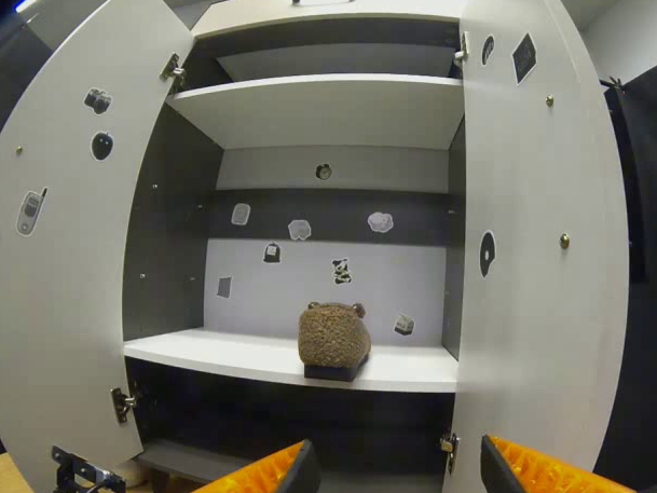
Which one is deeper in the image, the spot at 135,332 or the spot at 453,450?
the spot at 135,332
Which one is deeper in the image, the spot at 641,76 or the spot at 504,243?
the spot at 641,76
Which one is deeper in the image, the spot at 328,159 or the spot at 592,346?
the spot at 328,159
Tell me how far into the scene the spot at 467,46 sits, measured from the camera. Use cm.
about 38.2 cm
